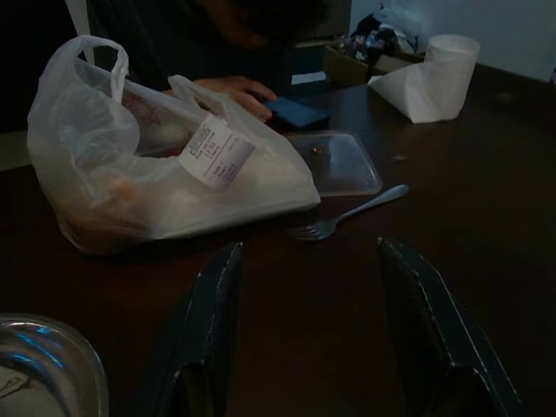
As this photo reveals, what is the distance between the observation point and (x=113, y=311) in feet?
0.980

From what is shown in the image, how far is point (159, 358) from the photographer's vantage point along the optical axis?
66 mm

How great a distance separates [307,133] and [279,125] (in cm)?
5.5

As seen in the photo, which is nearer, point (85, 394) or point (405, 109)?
point (85, 394)

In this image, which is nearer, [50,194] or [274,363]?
[274,363]

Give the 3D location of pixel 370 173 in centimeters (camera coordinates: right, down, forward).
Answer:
(11.8, -4.6, 46.1)

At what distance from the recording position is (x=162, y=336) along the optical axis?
0.071m

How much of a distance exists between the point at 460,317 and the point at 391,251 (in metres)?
0.028

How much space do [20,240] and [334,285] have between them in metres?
0.329

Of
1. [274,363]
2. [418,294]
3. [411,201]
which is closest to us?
[418,294]

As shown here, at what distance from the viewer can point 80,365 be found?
18.8 cm

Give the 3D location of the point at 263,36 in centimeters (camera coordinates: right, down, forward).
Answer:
(-2.6, -28.6, 58.5)

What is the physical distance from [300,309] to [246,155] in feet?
0.466

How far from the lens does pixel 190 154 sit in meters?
0.316

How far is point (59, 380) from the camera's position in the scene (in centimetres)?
18.9

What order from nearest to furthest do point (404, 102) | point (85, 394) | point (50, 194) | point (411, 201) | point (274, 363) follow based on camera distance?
point (85, 394) → point (274, 363) → point (50, 194) → point (411, 201) → point (404, 102)

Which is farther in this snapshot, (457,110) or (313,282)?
(457,110)

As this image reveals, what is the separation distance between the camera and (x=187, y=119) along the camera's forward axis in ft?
1.256

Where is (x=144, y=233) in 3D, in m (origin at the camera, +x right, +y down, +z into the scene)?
(-0.122, 0.022, 0.322)

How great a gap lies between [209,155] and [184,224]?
0.071m

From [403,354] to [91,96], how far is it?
0.365 metres

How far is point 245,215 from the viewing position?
35.2cm

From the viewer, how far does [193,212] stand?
1.090 feet
